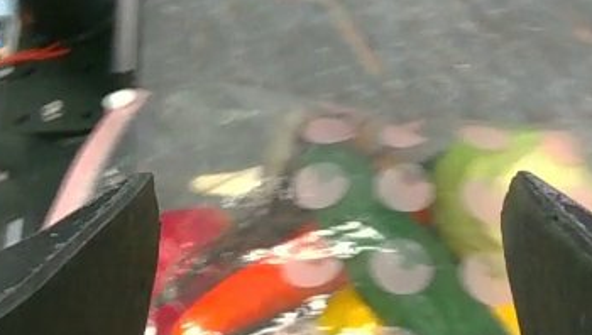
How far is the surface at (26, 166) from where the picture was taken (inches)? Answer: 18.5 in
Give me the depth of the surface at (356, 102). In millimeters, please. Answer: 503 mm
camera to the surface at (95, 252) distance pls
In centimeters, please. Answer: 11.2 cm
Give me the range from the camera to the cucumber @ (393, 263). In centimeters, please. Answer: 32.9 cm
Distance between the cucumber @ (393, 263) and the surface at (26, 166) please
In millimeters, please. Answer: 258 mm
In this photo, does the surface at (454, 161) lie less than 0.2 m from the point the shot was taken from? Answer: no
